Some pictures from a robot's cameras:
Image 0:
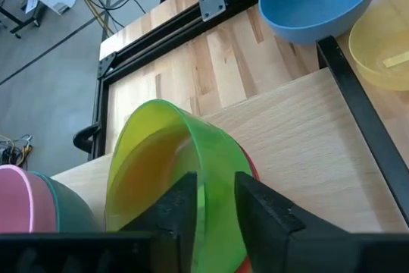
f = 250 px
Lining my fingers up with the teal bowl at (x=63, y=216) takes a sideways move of 10.8 centimetres to the left.
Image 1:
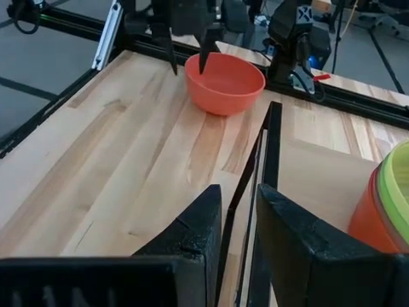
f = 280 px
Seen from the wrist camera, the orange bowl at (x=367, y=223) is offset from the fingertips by 8.7 centimetres to the right.
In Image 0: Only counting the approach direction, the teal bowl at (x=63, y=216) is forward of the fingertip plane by 5.5 centimetres.
